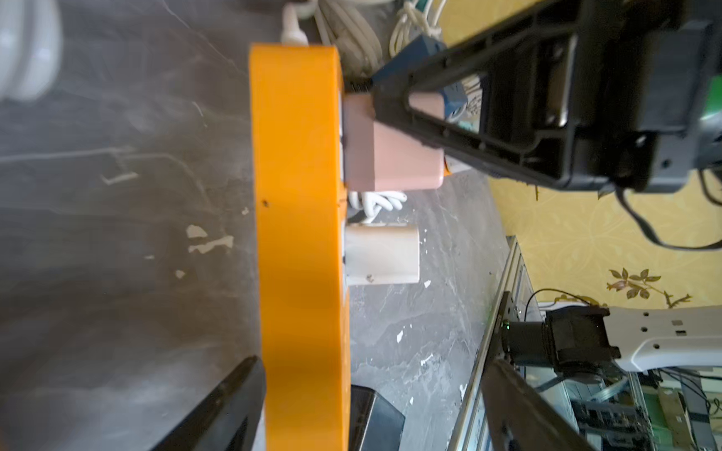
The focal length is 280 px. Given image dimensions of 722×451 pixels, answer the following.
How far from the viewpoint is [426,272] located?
0.327 meters

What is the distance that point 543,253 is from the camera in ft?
2.223

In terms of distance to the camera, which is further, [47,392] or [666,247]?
[666,247]

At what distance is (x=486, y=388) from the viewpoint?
0.090 m

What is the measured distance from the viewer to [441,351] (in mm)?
318

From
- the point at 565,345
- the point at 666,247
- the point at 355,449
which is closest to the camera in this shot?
the point at 355,449

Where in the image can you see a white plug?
[381,255]

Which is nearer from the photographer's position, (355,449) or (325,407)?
(325,407)

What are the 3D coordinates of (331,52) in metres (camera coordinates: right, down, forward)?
(-0.010, -0.055, 0.092)

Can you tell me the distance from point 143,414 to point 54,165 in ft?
0.341

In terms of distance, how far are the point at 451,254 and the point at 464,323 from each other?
0.087 metres

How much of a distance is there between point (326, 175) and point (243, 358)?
0.117 metres

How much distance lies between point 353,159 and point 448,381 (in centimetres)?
29.2

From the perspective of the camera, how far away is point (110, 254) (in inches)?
4.93

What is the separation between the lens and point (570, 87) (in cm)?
10.0

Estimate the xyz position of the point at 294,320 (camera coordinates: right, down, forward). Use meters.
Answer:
(-0.024, 0.032, 0.101)

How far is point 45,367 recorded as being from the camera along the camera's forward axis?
107 millimetres

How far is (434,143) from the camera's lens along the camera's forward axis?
0.113m
